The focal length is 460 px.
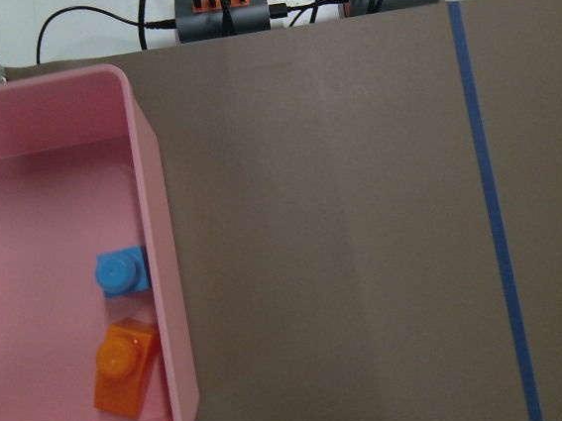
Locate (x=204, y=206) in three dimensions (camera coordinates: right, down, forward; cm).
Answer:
(-6.0, -0.3, 36.1)

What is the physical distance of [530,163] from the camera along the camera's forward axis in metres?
0.369

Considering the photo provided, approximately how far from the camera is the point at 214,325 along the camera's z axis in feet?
1.149

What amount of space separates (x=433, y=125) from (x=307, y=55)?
0.382ft

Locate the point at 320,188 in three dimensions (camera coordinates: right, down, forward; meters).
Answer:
(0.031, -0.017, 0.364)

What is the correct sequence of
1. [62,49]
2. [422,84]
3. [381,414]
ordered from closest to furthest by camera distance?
[381,414] < [422,84] < [62,49]

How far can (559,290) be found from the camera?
1.175ft

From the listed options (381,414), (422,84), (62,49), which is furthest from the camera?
(62,49)

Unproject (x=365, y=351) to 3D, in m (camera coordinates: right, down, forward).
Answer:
(0.064, 0.107, 0.350)

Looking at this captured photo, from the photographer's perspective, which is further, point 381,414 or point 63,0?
point 63,0

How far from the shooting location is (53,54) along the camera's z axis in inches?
19.15

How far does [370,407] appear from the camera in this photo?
345mm

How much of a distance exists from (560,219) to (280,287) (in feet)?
0.746

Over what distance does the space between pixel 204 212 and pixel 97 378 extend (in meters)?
0.140

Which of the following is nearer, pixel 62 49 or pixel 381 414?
pixel 381 414

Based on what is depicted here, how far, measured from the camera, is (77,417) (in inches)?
13.35

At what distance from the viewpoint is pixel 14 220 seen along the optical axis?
1.166ft

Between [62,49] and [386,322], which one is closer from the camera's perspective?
[386,322]

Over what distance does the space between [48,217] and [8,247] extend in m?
0.038

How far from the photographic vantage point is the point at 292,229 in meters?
0.360

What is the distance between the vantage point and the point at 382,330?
1.155ft

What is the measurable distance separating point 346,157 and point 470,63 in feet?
0.425

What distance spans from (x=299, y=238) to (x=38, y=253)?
8.03 inches
